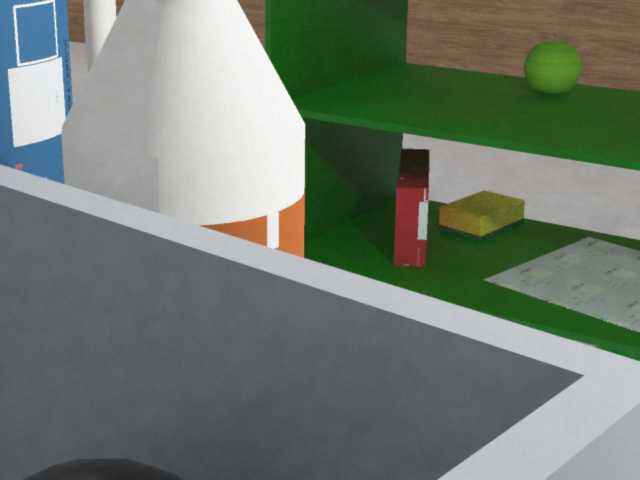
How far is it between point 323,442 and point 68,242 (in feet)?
0.24

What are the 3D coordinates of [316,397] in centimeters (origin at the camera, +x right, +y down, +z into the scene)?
(-0.1, 2.8, 20.0)

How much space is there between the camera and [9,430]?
0.890 ft

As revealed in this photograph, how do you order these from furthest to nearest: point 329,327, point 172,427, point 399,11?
point 399,11
point 172,427
point 329,327

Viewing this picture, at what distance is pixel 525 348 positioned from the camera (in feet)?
0.56

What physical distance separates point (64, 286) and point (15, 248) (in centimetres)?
1.7

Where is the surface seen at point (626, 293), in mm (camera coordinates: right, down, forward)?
(326, 57, 1198)

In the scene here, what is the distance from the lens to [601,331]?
110.4cm

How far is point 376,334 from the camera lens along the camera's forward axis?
187mm

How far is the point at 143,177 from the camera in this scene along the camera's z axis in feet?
0.89

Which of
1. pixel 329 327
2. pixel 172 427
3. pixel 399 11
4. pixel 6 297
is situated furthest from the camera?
pixel 399 11

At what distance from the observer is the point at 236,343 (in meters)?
0.21

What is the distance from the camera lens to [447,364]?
0.18 meters

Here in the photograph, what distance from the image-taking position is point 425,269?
125.8 centimetres

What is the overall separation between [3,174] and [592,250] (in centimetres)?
113.8

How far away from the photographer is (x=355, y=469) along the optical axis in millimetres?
198

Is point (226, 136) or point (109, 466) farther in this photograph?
point (226, 136)

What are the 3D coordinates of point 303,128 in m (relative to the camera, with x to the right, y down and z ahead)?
(-0.004, -0.029, 0.295)

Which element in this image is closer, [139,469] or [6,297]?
[139,469]

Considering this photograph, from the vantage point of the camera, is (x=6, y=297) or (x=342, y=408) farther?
(x=6, y=297)

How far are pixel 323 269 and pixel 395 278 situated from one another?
1.03 metres

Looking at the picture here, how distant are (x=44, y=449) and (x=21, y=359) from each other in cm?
2.2

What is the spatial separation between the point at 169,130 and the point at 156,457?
7.9 centimetres
